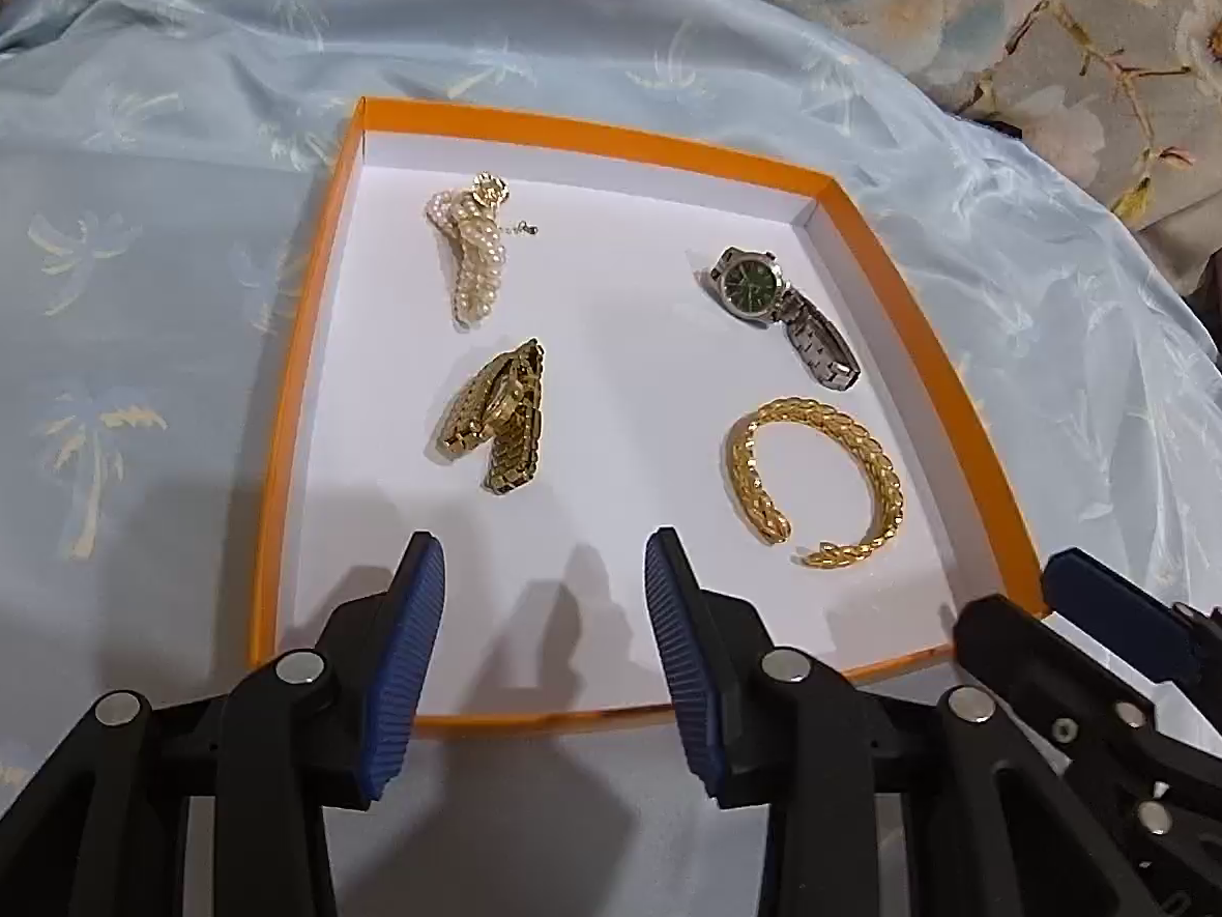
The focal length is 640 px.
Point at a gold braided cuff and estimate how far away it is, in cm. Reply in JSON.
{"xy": [817, 480], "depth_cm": 18.6}
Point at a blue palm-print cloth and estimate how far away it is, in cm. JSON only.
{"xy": [24, 330], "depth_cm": 15.2}
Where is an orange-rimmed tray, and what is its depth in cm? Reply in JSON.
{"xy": [594, 137], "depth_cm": 23.7}
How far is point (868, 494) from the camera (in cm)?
18.6
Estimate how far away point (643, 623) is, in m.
0.147
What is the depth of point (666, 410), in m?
0.191
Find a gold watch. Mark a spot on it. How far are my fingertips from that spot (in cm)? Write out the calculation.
Where the fingertips would meet: pixel (542, 545), depth ≈ 13.1 cm
Gold watch: pixel (498, 414), depth ≈ 16.3 cm
Forward = object depth - fingertip depth = 16.3 - 13.1 = 3.2 cm
Right of the fingertips ≈ -1.1 cm
Down from the fingertips ≈ -2.6 cm
Distance = √(forward² + right² + down²) = √(3.2² + (-1.1)² + (-2.6)²) = 4.3 cm
